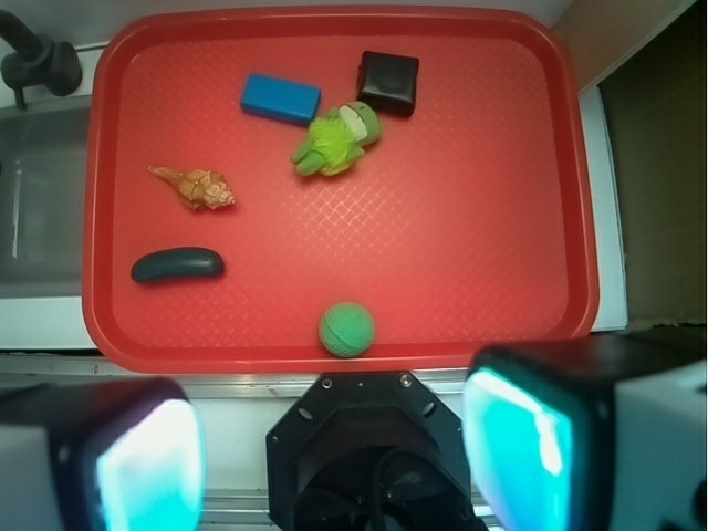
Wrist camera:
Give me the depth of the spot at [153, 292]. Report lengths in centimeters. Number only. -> 29.4
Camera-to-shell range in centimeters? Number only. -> 27.3
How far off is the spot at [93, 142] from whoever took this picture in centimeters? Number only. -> 29.0
